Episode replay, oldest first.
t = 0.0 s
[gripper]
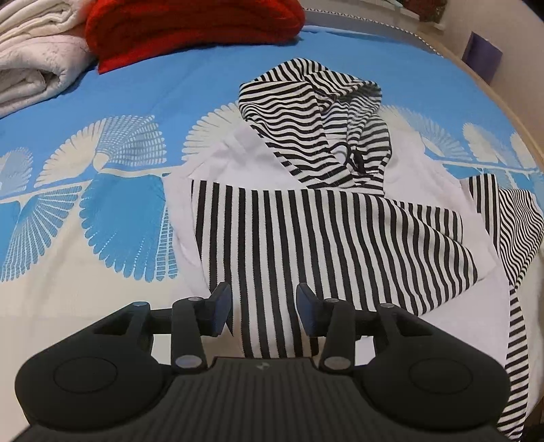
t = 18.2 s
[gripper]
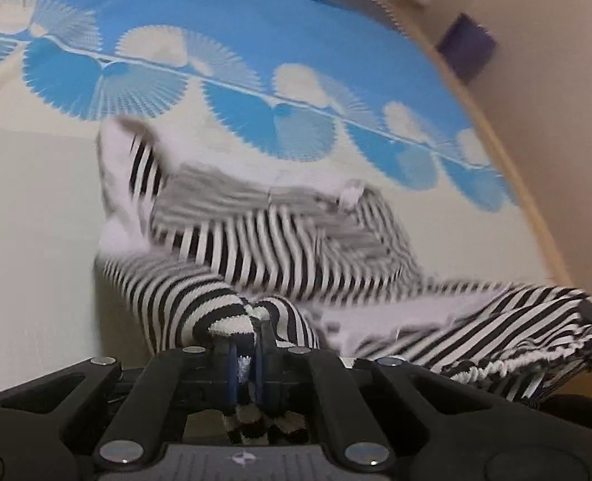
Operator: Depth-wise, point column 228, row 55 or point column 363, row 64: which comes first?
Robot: point column 228, row 55
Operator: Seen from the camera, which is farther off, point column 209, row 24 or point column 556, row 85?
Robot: point column 556, row 85
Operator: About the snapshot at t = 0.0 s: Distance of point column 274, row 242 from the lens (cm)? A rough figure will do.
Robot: 27 cm
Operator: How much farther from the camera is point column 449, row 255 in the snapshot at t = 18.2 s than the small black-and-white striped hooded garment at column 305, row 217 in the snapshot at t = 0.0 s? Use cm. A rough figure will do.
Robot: 45 cm
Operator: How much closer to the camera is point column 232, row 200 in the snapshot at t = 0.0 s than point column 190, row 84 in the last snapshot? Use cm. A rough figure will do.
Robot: 34 cm
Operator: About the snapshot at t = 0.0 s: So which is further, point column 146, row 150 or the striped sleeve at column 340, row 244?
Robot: point column 146, row 150
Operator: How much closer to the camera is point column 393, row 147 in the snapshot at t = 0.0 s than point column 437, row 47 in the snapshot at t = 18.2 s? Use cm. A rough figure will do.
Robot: 118 cm
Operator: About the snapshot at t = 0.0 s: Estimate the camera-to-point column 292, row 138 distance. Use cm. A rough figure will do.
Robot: 34 cm
